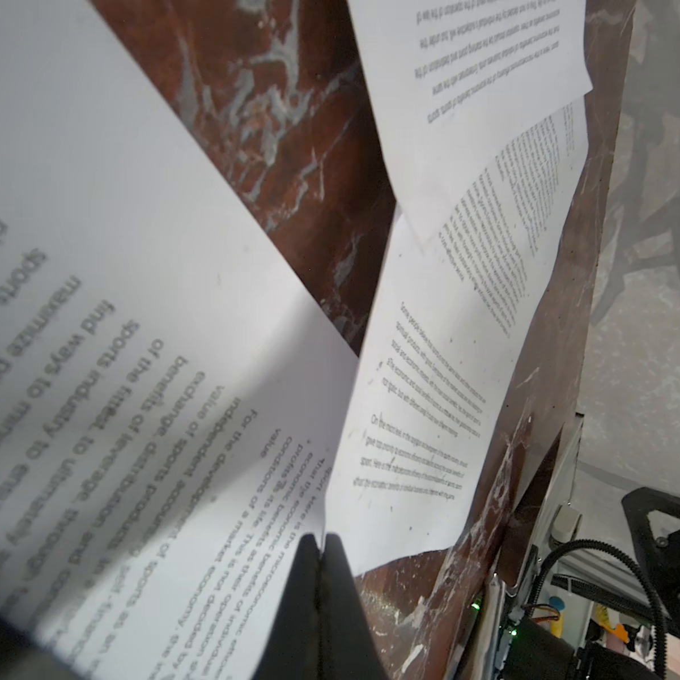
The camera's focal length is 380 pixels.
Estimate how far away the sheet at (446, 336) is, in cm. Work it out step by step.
Actual size ≈ 18.9 cm
Edges: (380, 565), (502, 148)
Size in the image = sqrt((502 - 380)^2 + (565 - 148)^2) = 434 px
Depth = focal length * actual size / size in the image = 380 * 18.9 / 434 = 16.5 cm
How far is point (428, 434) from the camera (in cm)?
18.4
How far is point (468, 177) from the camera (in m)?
0.156
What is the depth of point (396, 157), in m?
0.120
